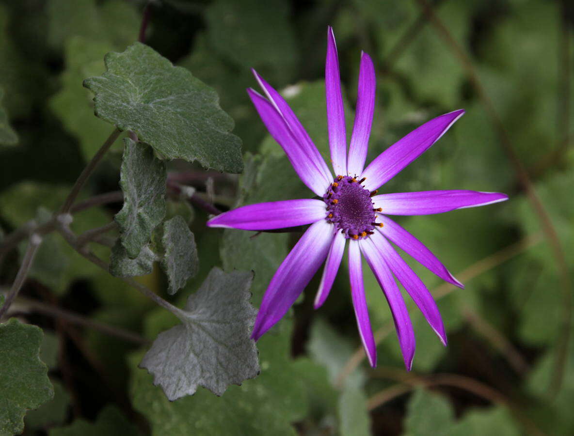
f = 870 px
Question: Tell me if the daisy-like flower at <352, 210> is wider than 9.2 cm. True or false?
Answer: false

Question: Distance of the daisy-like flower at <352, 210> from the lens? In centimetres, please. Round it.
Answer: 13

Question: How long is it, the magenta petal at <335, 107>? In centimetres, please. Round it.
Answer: 2

